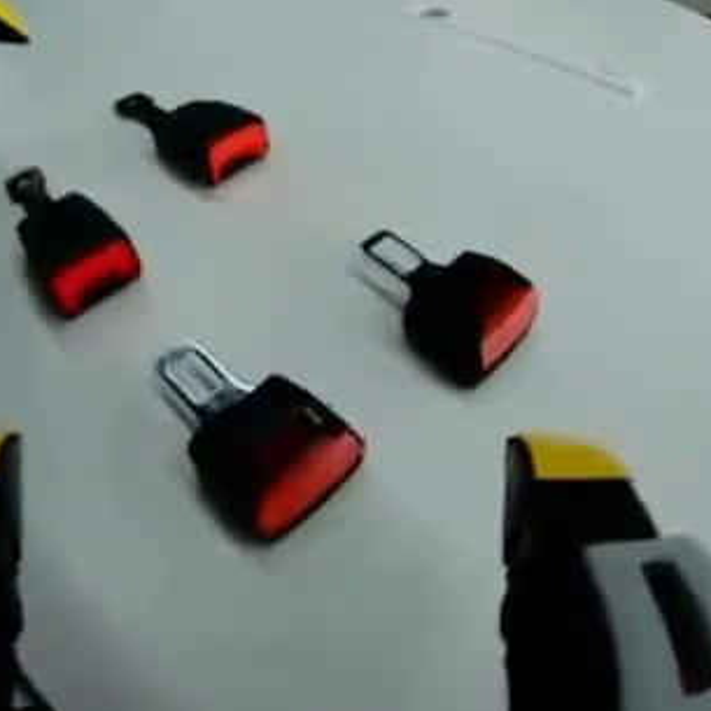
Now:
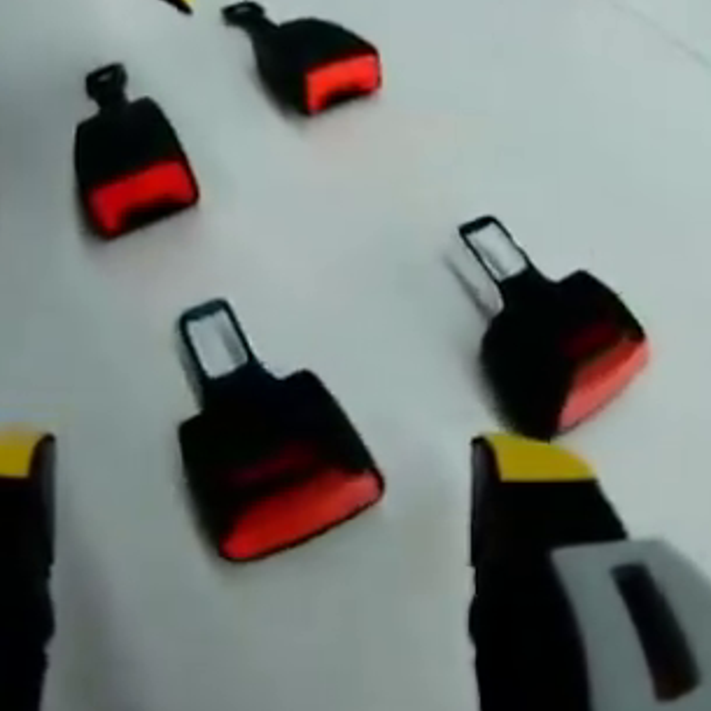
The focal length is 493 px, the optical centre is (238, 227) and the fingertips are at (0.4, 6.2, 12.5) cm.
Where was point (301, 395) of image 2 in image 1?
[276, 392]
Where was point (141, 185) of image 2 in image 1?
[91, 266]
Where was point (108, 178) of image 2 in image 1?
[61, 265]
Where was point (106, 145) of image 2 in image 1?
[49, 238]
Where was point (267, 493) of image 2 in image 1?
[278, 473]
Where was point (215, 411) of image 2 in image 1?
[209, 425]
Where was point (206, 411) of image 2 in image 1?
[201, 428]
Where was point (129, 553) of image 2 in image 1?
[171, 566]
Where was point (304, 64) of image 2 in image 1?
[203, 141]
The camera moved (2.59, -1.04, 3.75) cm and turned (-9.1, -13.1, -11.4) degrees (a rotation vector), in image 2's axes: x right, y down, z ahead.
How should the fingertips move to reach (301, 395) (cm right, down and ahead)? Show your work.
Same point in image 1: (276, 392)
Lens distortion: small
With the camera's turn undone = (276, 392) rotated by (9.1, 13.1, 11.4) degrees = (363, 329)
Disparity in y = 329 - 395 = -66 px
Pixels from centre = 329 - 227 = 102 px
Depth = (focal length × move down - pixels from centre × move ahead) / disparity = (493 × (-1.04) - 102 × 3.75) / (-66) = (-512.72 - 382.5) / (-66) = -895.22 / (-66) = 13.6 cm
Right of the camera ≈ 1.8 cm
Down from the camera ≈ 4.8 cm
Offset = (right, down, depth) - fingertips = (1.8, 4.8, 13.6) - (0.4, 6.2, 12.5) = (1.4, -1.4, 1.1) cm
Would closing now pinch that exact spot? maybe
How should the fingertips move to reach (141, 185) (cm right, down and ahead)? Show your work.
Same point in image 1: (91, 266)
Lens distortion: small
With the camera's turn undone = (91, 266) rotated by (9.1, 13.1, 11.4) degrees = (210, 170)
Disparity in x = 210 - 141 = 69 px
Pixels from centre = 210 - 238 = -28 px
Depth = (focal length × move right - pixels from centre × move ahead) / disparity = (493 × 2.59 - (-28) × 3.75) / 69 = (1276.87 - (-105)) / 69 = 1381.87 / 69 = 20.0 cm
Right of the camera = (x - centre x) × depth / focal length = (141 - 238) × 20.0 / 493 = -3.9 cm
Down from the camera = (y - centre y) × depth / focal length = (185 - 227) × 20.0 / 493 = -1.7 cm
Offset = (right, down, depth) - fingertips = (-3.9, -1.7, 20.0) - (0.4, 6.2, 12.5) = (-4.3, -7.9, 7.5) cm
Would closing now pinch that exact spot? no
